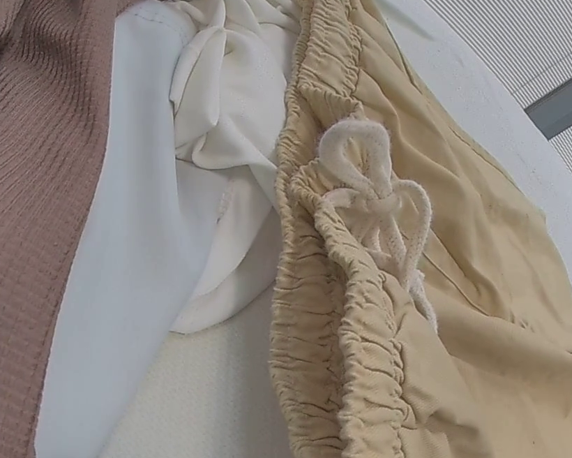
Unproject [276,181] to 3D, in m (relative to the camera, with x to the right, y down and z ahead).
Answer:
(-0.003, -0.017, 0.136)

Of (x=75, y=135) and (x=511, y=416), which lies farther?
(x=511, y=416)

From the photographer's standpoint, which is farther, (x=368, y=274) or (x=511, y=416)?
(x=511, y=416)

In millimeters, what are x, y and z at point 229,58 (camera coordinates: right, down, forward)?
(-23, -67, 146)

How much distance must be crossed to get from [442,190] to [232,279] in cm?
12.5

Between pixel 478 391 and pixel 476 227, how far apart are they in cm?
10.3

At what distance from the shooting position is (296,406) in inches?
3.49

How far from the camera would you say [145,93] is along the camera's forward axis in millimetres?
130

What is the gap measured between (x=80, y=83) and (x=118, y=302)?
67mm

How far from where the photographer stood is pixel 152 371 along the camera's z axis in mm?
108

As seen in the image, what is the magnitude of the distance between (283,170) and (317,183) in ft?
0.05

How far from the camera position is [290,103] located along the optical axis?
15.4cm

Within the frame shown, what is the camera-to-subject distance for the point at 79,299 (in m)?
0.09

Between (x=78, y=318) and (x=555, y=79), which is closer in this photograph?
(x=78, y=318)

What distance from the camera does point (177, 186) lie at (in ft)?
0.43

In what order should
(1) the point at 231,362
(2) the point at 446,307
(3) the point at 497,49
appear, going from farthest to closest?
1. (3) the point at 497,49
2. (2) the point at 446,307
3. (1) the point at 231,362

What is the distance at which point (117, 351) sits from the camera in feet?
0.31

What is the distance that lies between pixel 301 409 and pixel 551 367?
231mm

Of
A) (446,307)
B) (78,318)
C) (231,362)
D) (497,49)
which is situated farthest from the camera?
(497,49)

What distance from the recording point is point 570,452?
8.02 inches

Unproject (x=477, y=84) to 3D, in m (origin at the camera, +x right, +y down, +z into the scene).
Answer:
(0.360, -0.310, 0.669)

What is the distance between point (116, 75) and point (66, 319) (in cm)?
8.5

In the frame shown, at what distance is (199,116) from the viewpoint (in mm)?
131
